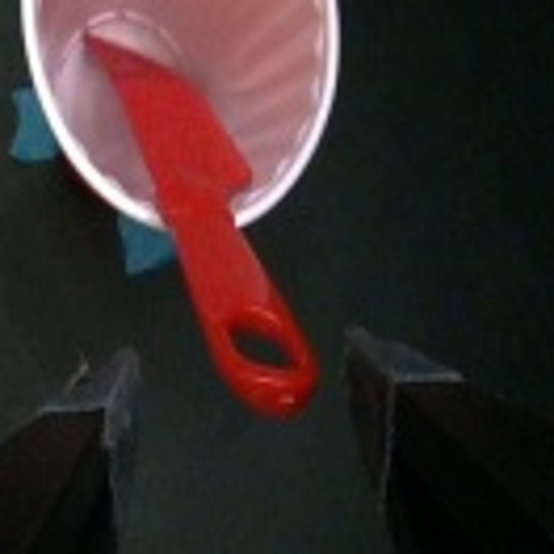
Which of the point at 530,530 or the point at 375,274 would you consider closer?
the point at 530,530

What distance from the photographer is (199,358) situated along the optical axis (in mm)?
311

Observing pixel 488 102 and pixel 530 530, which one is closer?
pixel 530 530

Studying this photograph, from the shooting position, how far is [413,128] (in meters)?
0.37

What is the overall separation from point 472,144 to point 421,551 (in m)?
0.29

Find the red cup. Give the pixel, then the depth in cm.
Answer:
(195, 23), 28.1 cm

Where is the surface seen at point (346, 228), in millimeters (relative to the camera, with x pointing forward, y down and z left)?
(347, -19, -35)

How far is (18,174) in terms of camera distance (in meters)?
0.28

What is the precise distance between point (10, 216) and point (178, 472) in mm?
115

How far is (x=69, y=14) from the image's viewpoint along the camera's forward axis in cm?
26.4

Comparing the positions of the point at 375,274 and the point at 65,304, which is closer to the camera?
the point at 65,304

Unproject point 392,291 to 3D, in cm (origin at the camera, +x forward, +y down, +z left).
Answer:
(35.5, 0.6, -6.0)

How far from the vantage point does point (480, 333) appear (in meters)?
0.38

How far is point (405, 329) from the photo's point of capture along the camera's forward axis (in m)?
0.36

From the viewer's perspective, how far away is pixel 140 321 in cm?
30.0

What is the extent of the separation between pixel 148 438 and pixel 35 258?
0.08m

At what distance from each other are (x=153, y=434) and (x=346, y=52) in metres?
0.18

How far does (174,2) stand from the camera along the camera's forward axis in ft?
0.92
